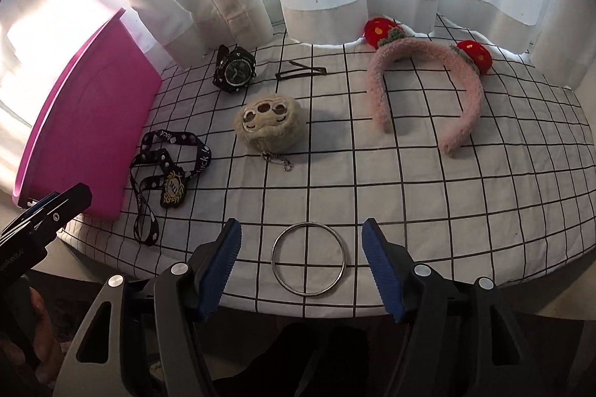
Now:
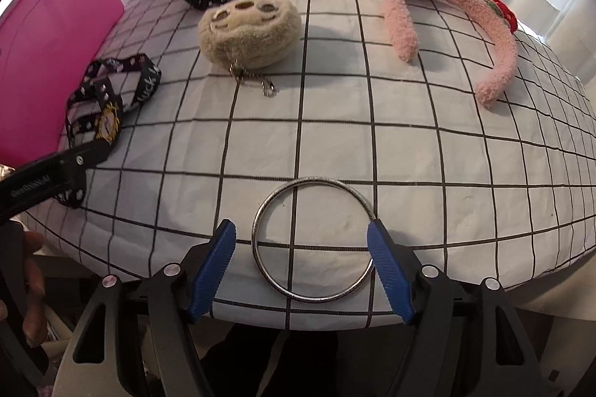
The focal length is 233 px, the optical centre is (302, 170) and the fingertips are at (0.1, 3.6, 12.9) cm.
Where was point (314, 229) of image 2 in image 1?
[318, 253]
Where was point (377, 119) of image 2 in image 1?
[358, 182]
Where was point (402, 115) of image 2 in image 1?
[376, 176]
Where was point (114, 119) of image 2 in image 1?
[178, 184]
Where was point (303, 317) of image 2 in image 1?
[312, 308]
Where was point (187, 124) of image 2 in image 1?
[236, 190]
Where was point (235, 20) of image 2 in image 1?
[259, 121]
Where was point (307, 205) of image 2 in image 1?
[314, 239]
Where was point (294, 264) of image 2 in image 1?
[307, 276]
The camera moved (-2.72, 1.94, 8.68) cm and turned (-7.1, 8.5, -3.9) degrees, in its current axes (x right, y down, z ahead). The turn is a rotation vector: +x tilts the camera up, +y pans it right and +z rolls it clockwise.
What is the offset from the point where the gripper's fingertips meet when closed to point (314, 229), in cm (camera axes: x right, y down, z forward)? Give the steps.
In image 1: (318, 253)
Lens distortion: small
Without the rotation = (318, 253) rotated by (7.1, -8.5, 3.9) degrees = (279, 222)
Parallax in x = 279 - 314 = -35 px
Pixels from centre = 279 - 302 = -23 px
Depth = (focal length * move right - pixels from centre * move ahead) / parallax = (233 * (-2.72) - (-23) * 8.68) / (-35) = (-633.76 - (-199.64)) / (-35) = -434.12 / (-35) = 12.4 cm
Right of the camera = (x - centre x) * depth / focal length = (314 - 302) * 12.4 / 233 = 0.6 cm
Down from the camera = (y - centre y) * depth / focal length = (229 - 170) * 12.4 / 233 = 3.1 cm
From the fingertips = (right, down, depth) - fingertips = (0.6, 3.1, 12.4) - (0.1, 3.6, 12.9) = (0.5, -0.5, -0.5) cm
Would closing now pinch that exact spot? yes
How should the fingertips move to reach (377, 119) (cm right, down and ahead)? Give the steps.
In image 1: (358, 182)
Lens distortion: small
Without the rotation = (358, 182) rotated by (7.1, -8.5, 3.9) degrees = (323, 156)
Parallax in x = 323 - 377 = -54 px
Pixels from centre = 323 - 302 = 21 px
Depth = (focal length * move right - pixels from centre * move ahead) / parallax = (233 * (-2.72) - 21 * 8.68) / (-54) = (-633.76 - 182.28) / (-54) = -816.04 / (-54) = 15.1 cm
Right of the camera ~ 5.2 cm
Down from the camera ~ -3.5 cm
From the fingertips = (right, down, depth) - fingertips = (5.2, -3.5, 15.1) - (0.1, 3.6, 12.9) = (5.1, -7.1, 2.2) cm
Would closing now pinch that exact spot? no
